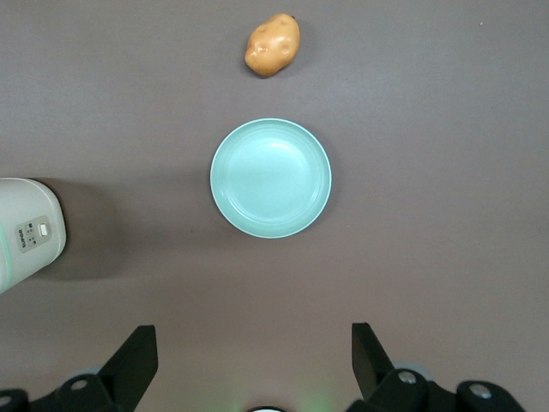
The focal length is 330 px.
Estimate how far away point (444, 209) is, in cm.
57.5
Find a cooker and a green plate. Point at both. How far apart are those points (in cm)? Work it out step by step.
Cooker: at (27, 240), depth ≈ 48.5 cm
Green plate: at (269, 178), depth ≈ 55.8 cm
Gap across the image ≈ 37.1 cm
Depth gap = 55.8 - 48.5 = 7.3 cm
Straight-line distance = √(gap across the image² + depth gap²) = √(37.1² + 7.3²) = 37.8 cm
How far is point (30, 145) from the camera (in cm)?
56.1
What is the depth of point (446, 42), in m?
0.52
